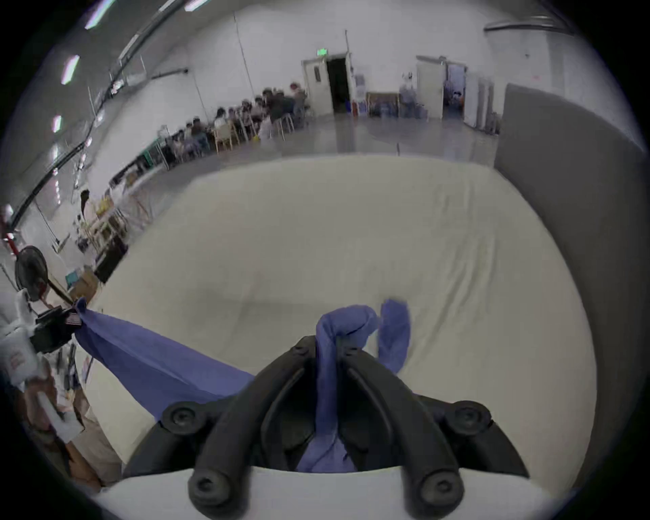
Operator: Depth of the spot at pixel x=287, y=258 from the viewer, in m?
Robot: approx. 0.473 meters
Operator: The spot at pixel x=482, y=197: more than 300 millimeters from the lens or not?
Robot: yes
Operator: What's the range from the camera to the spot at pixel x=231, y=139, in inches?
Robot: approx. 157.7 inches
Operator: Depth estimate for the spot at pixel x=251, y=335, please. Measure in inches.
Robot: approx. 13.8 inches
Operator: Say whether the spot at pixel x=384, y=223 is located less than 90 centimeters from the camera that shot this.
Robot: yes
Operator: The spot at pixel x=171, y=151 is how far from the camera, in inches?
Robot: approx. 178.9 inches
